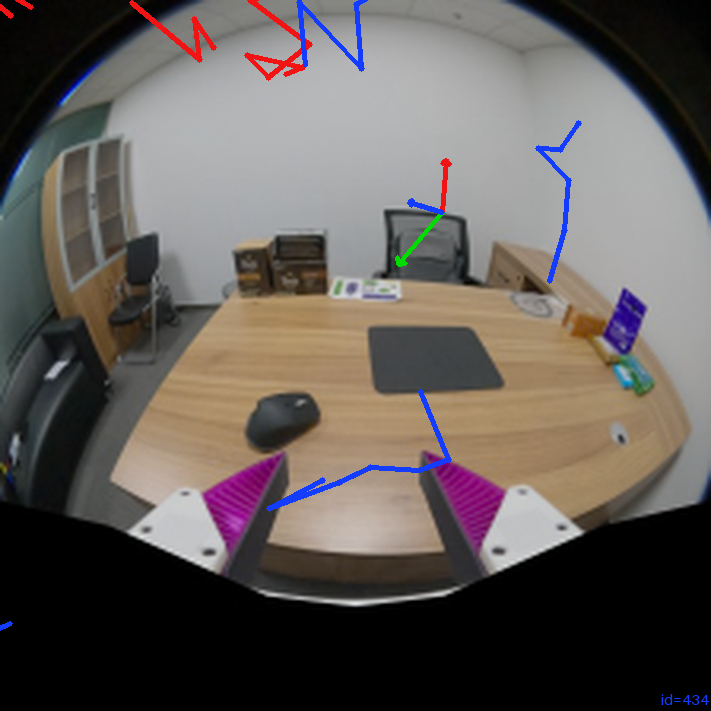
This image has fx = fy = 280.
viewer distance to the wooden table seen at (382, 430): 40.6 centimetres.
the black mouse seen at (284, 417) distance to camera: 37.1 centimetres.
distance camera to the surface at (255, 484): 12.0 centimetres.
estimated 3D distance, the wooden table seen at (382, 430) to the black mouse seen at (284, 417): 14.6 centimetres.
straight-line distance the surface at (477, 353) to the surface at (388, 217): 90.6 centimetres.
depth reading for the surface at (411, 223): 120.1 centimetres.
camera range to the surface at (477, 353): 55.2 centimetres.
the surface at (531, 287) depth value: 115.3 centimetres.
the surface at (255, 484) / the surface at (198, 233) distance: 227.5 centimetres.
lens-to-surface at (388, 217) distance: 118.5 centimetres.
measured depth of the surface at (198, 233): 177.4 centimetres.
